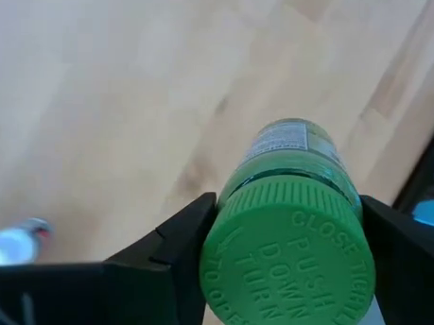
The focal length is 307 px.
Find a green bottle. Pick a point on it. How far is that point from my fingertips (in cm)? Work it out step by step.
Where the fingertips would meet: at (290, 213), depth: about 11.0 cm
Green bottle: at (287, 234), depth: about 7.2 cm
Forward = object depth - fingertip depth = 7.2 - 11.0 = -3.8 cm
Right of the fingertips: about -0.4 cm
Down from the fingertips: about -0.2 cm
Total distance = sqrt(forward^2 + right^2 + down^2) = sqrt((-3.8)^2 + (-0.4)^2 + (-0.2)^2) = 3.8 cm
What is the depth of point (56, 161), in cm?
29.7
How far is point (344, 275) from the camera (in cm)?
7.3
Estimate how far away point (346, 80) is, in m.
0.34
